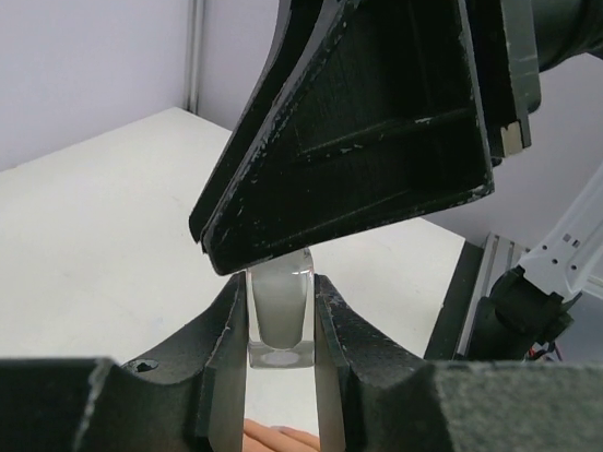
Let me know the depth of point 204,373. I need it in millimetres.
About 69 millimetres.
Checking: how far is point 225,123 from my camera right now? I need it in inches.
Approximately 39.7 inches.
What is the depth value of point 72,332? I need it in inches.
It's roughly 18.7 inches from the lens.
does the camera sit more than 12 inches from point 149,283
yes
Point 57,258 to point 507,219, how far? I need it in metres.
Approximately 0.762 metres.
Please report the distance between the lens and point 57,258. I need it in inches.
I'd say 21.9 inches.
